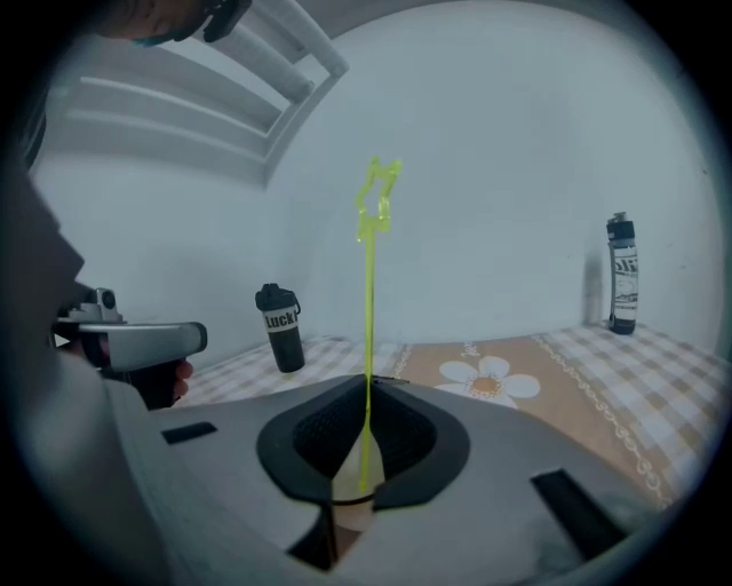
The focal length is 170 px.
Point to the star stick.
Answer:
(370, 342)

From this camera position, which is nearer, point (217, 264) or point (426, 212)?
point (426, 212)

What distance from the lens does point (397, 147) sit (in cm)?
41.8

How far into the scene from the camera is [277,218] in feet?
2.156

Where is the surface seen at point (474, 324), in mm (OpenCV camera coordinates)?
(272, 88, 396)

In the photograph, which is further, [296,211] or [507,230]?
[296,211]

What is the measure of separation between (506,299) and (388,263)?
0.321 metres

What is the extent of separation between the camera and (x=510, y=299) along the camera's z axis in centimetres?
35.2

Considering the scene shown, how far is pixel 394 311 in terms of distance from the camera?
0.487 metres

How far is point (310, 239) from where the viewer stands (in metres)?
0.588

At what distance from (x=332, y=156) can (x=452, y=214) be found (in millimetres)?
455

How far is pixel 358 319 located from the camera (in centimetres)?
54.2

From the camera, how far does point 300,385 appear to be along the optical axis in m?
0.321

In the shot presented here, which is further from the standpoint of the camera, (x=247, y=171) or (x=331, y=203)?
(x=247, y=171)

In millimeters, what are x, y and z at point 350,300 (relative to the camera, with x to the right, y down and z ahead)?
(-53, 33, 546)

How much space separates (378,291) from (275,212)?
0.572 metres

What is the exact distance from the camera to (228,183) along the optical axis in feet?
1.773

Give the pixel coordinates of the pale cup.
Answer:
[347,506]

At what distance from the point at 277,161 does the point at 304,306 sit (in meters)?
0.676
